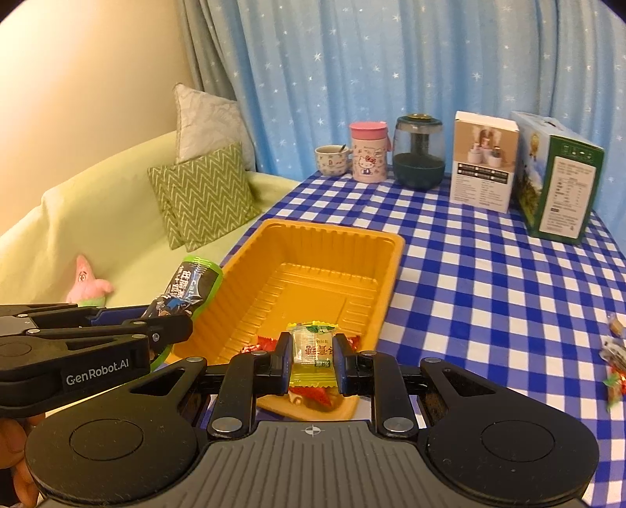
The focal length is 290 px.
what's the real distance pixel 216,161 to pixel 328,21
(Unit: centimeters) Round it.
I get 73 cm.
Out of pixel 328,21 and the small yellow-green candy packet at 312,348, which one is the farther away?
My answer is pixel 328,21.
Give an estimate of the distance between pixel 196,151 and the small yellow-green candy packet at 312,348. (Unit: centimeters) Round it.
I get 124 cm.
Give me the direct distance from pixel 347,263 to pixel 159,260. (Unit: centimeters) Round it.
101 cm or so.
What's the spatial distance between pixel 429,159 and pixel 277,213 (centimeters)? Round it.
My estimate is 37 cm.
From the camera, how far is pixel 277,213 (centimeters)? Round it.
Maybe 61 cm.
